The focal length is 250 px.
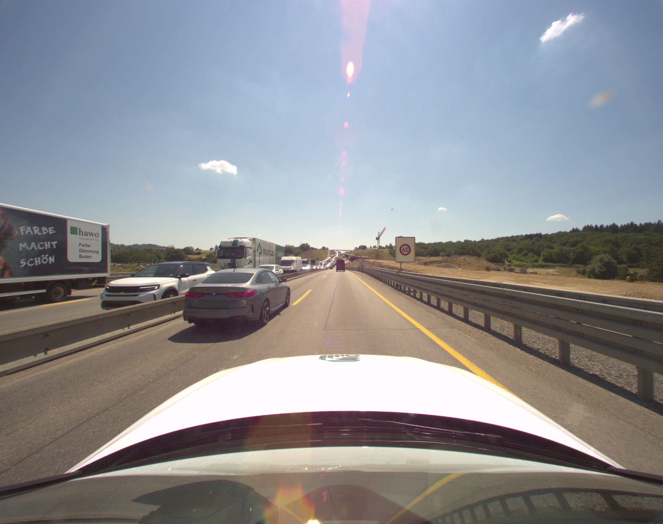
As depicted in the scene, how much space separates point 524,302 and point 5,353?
8.04 m

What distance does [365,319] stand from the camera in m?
6.67

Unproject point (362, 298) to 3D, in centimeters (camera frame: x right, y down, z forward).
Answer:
(115, 164, 1088)

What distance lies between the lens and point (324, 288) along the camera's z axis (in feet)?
50.5

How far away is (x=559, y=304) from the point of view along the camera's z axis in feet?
12.4

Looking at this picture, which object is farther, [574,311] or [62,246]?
[62,246]

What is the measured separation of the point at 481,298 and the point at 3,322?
12.7m

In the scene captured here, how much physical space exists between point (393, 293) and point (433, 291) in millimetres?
3986

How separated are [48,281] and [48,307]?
1279 millimetres

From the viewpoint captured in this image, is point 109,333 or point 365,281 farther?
point 365,281

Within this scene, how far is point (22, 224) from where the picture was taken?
349 inches

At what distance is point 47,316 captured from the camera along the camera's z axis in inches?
300

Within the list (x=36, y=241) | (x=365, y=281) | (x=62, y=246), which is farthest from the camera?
(x=365, y=281)

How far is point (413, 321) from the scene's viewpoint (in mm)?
6452

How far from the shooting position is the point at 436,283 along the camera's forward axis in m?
8.75

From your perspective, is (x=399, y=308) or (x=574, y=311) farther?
(x=399, y=308)

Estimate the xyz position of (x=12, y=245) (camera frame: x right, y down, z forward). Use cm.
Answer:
(-1110, -52, 850)

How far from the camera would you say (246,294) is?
16.7 ft

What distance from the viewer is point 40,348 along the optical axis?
3.83 m

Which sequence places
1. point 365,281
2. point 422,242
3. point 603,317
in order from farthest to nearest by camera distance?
1. point 365,281
2. point 422,242
3. point 603,317

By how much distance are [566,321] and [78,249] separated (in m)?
16.6

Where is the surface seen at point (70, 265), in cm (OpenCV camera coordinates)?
(-1143, 22, 1069)

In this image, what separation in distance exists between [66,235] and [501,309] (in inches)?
624
